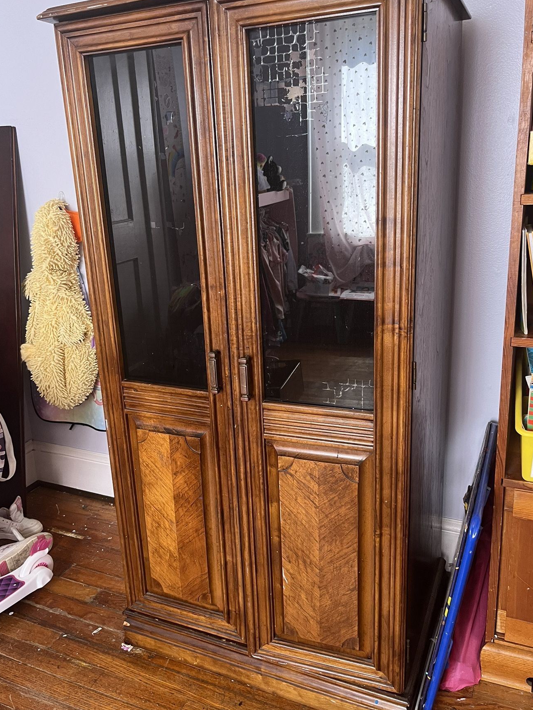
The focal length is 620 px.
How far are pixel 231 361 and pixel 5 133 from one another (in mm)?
1635

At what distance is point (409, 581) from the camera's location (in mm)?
1626

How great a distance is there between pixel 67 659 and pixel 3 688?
0.63ft

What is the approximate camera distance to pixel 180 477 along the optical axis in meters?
1.76

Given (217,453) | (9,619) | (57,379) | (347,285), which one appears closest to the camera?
(347,285)

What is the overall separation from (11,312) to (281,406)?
1568 mm

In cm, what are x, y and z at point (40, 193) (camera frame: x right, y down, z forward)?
(-95, -68, 259)

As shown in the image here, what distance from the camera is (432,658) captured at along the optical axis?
1696 mm

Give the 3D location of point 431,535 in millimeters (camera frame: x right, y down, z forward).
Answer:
(518, 567, 1965)

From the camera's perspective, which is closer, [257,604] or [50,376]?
[257,604]

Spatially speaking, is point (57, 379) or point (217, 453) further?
point (57, 379)

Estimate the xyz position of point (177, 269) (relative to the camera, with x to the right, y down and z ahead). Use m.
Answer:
(-0.23, -0.22, 1.62)

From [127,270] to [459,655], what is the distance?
1460mm

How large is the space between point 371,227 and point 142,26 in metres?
0.71

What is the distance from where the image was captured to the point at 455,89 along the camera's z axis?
67.2 inches

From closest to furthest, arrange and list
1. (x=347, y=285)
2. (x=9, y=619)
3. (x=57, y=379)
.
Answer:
(x=347, y=285), (x=9, y=619), (x=57, y=379)

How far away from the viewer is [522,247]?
1508 mm

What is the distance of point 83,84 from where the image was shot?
1.53 m

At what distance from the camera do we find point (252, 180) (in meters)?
1.42

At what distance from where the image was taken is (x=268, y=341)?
154 centimetres

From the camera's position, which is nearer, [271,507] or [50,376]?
[271,507]

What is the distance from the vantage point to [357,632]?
1.66 meters

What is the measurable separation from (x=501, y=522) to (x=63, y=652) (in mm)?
1407
